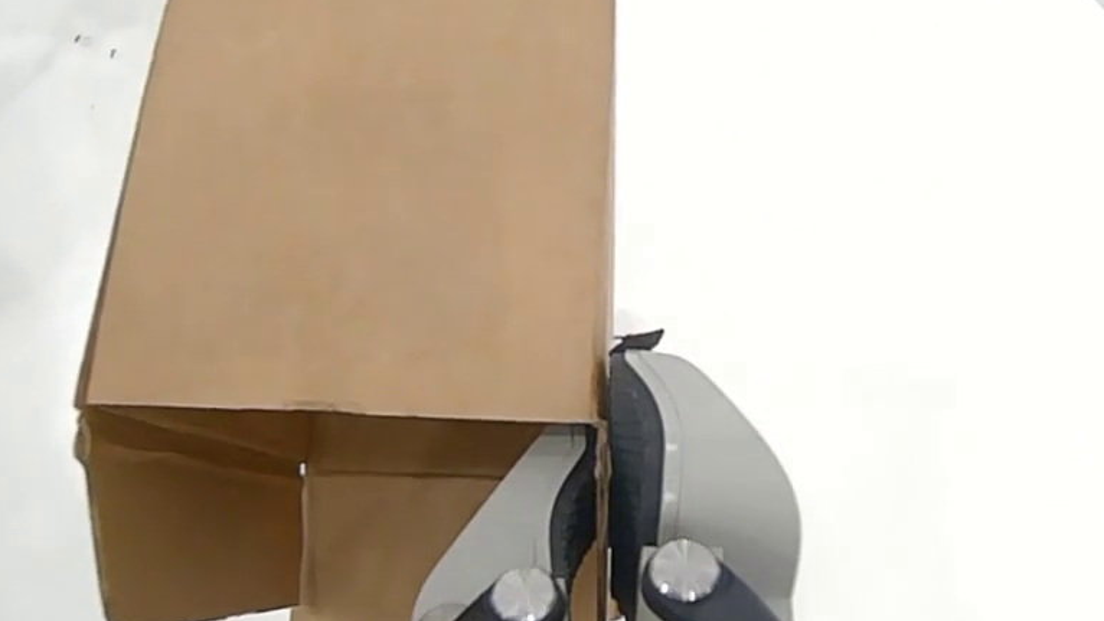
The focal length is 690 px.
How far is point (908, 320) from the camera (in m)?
0.282
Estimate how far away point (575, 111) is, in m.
0.116
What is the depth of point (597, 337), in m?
0.109
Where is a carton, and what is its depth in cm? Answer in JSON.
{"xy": [356, 274], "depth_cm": 10.7}
